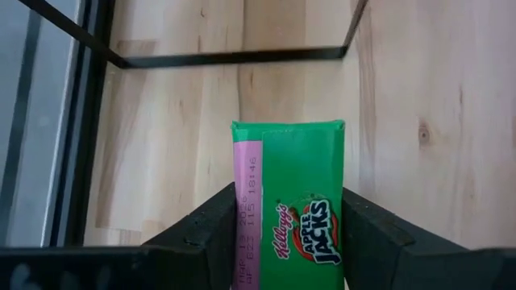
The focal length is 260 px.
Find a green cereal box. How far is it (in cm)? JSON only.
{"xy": [288, 200], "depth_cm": 8.6}
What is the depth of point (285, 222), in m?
0.086
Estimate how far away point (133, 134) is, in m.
0.231
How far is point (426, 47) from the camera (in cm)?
20.6
